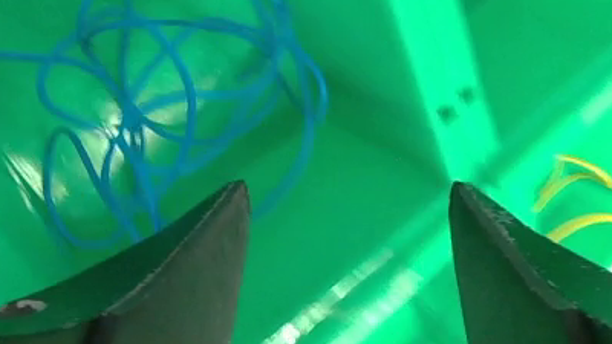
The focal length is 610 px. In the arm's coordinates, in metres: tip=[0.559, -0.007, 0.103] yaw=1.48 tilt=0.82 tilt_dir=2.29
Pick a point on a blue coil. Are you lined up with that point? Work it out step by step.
Blue coil: pixel (152, 132)
Spot straight below the gripper: (202, 119)
Gap right in the image ~ -0.017 m
Gap up in the image ~ -0.002 m
Image right, in the arm's axes = (cos(yaw), sin(yaw)) = (cos(1.48), sin(1.48)) = (0.091, 0.996)
Image up, in the arm's axes = (-sin(yaw), cos(yaw)) = (-0.996, 0.091)
Move = gap right * image right + gap up * image up = -0.017 * (0.091, 0.996) + (-0.002) * (-0.996, 0.091) = (0.000, -0.017) m
Target = tip + move = (0.559, -0.007) + (0.000, -0.017) = (0.559, -0.024) m
Distance to move = sqrt(0.000**2 + (-0.017)**2) = 0.017 m
Lined up (within 0.02 m)? 0.017 < 0.02, so yes
